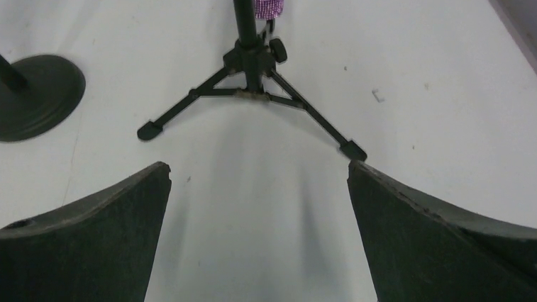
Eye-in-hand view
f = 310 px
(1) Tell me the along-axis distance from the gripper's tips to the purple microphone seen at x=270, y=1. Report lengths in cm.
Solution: 17.1 centimeters
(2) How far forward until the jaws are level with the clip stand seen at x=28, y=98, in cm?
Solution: 13.7 centimeters
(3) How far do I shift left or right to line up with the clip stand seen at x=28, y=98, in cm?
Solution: 23.2 centimeters left
